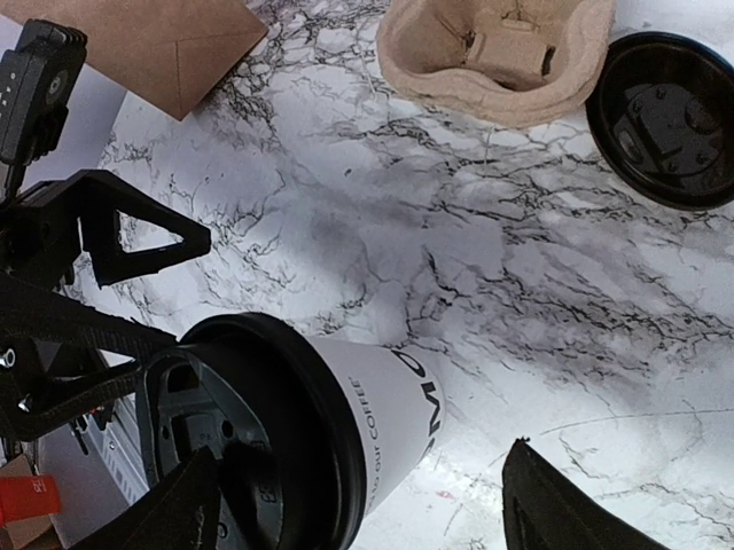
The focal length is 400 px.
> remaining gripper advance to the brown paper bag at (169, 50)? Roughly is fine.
about 26 centimeters
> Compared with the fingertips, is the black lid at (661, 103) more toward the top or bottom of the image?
top
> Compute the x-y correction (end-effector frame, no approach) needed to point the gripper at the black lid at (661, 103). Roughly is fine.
right by 15 centimeters, up by 10 centimeters
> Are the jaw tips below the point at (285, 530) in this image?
no
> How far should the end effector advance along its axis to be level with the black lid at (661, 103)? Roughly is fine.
about 10 centimeters
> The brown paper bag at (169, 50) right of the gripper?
no
